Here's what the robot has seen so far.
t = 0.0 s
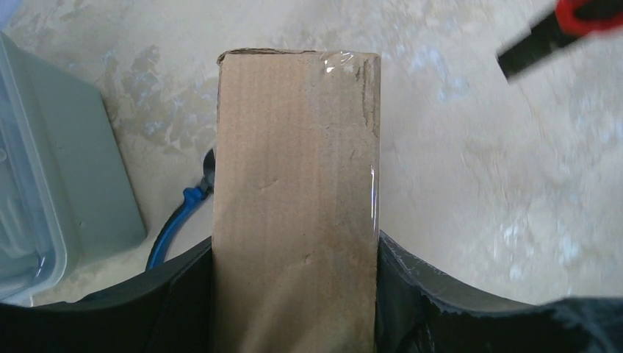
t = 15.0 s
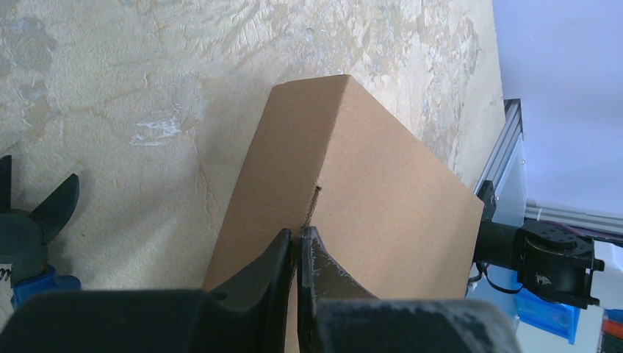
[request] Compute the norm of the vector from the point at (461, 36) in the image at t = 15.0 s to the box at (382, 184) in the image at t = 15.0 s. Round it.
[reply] 31 cm
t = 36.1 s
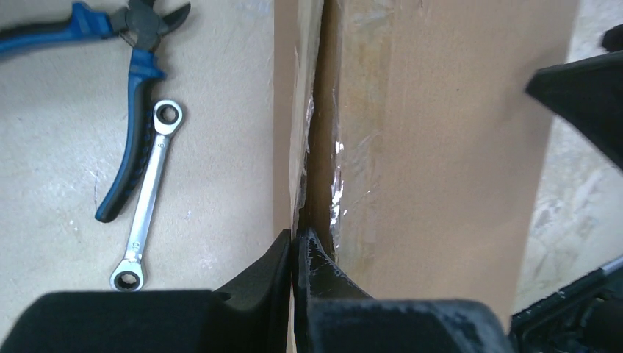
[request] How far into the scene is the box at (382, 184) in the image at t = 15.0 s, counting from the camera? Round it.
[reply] 19 cm
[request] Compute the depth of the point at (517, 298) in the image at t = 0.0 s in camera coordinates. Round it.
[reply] 27 cm
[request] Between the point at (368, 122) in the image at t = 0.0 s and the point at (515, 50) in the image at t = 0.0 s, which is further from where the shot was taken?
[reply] the point at (515, 50) in the image at t = 0.0 s
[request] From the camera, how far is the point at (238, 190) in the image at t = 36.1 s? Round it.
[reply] 23 cm
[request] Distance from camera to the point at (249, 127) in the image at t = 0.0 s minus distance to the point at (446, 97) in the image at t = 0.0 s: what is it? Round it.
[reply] -16 cm
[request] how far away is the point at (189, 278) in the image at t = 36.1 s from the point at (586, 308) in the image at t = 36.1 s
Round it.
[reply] 41 cm
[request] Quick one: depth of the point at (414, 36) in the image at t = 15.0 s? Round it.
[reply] 32 cm
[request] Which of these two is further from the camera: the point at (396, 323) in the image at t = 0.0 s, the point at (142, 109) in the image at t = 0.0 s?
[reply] the point at (142, 109) in the image at t = 0.0 s
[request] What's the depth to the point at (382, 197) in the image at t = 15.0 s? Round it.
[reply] 19 cm
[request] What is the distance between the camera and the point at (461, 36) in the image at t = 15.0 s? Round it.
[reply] 40 cm
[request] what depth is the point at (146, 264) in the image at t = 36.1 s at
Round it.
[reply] 23 cm
